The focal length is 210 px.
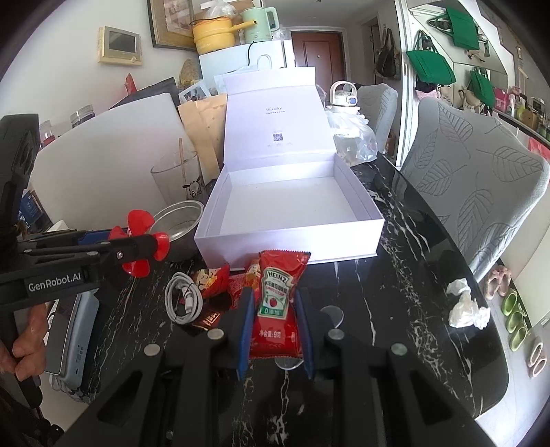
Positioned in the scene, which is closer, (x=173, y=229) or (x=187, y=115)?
(x=173, y=229)

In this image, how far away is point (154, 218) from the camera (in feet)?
0.95

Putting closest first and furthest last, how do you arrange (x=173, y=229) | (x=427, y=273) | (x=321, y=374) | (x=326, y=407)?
1. (x=321, y=374)
2. (x=326, y=407)
3. (x=427, y=273)
4. (x=173, y=229)

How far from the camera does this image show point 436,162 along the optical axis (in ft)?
1.31

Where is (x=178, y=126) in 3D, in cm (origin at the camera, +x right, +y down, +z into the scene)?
(-20.9, -24.4, 38.0)

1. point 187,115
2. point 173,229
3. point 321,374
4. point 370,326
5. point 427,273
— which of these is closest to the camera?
point 321,374

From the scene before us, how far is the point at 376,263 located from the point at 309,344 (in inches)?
8.04

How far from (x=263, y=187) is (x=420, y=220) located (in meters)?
0.30

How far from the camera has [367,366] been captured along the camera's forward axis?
57mm

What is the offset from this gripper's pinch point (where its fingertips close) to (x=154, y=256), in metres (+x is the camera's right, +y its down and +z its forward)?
(-0.098, -0.022, 0.022)

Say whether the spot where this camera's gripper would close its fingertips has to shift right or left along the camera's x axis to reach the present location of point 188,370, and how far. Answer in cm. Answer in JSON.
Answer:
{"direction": "left", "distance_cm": 3.0}

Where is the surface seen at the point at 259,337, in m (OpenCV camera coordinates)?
(-0.007, 0.051, 0.100)

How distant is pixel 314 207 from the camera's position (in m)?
0.34

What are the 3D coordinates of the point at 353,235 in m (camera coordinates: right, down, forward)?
(0.091, -0.003, 0.229)

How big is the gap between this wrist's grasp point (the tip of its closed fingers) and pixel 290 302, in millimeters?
14

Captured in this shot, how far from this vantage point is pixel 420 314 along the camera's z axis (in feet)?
0.60

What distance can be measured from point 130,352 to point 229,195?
32.0 cm

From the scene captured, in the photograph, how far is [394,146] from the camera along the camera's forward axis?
1.82 m

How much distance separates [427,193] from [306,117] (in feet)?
1.16

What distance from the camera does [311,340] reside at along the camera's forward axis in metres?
0.08

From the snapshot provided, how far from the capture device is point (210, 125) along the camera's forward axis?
428mm

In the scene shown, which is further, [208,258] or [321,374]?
[208,258]

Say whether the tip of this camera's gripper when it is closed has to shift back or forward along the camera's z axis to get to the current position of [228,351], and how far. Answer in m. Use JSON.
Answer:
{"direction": "back", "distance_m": 0.058}

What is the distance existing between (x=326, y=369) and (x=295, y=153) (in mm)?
380

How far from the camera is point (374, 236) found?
231mm

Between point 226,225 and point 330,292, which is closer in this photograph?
point 330,292

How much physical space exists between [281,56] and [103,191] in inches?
42.39
